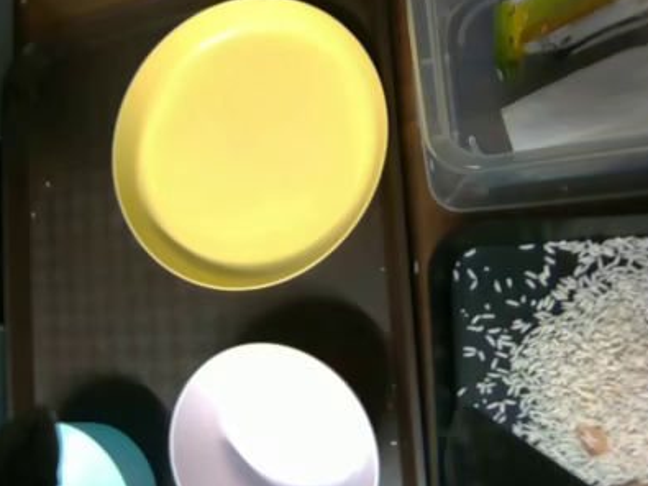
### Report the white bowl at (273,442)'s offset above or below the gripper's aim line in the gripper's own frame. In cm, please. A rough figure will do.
You'd move 17cm down.

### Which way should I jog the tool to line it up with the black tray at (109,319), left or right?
From what I can see, left.

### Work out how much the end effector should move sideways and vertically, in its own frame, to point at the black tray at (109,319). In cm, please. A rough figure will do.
Move the gripper 10cm left and 13cm down.

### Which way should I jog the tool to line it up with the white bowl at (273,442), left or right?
From what I can see, right.

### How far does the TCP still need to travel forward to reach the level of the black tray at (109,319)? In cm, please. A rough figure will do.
Something like 26cm.

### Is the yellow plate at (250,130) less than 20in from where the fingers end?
yes

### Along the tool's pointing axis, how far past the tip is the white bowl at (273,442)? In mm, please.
About 179mm, forward only.

